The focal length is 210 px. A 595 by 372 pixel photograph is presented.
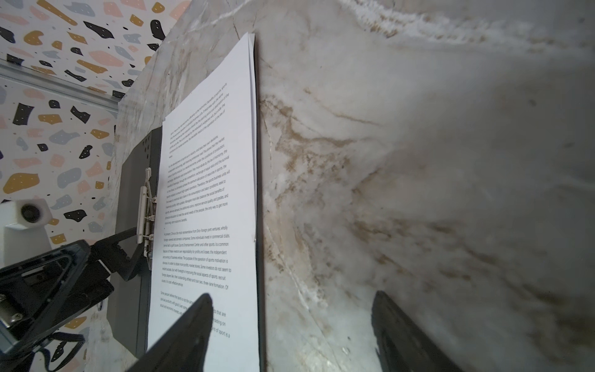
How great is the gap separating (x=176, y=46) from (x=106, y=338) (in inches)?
21.16

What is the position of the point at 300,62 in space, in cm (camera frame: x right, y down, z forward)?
(0.5, -8.1, 14.7)

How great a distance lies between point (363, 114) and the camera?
0.111 metres

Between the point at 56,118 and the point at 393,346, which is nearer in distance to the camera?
the point at 393,346

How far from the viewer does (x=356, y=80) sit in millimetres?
116

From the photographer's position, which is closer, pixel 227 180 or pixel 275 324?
pixel 275 324

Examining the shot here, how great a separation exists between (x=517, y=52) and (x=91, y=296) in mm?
420

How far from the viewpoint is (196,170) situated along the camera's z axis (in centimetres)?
22.9

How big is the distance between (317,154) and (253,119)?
0.241 ft

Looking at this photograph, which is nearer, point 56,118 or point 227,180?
point 227,180

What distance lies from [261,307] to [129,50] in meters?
0.583

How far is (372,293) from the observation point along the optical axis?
0.322 feet

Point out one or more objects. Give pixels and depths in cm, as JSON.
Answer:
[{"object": "metal clip", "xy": [141, 212], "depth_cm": 27.0}]

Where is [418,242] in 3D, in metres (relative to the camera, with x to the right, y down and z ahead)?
(0.053, 0.023, 0.089)

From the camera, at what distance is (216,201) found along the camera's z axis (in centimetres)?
19.4

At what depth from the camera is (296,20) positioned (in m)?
0.154

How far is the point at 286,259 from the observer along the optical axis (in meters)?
0.134

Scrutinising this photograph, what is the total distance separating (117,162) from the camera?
1.729 ft
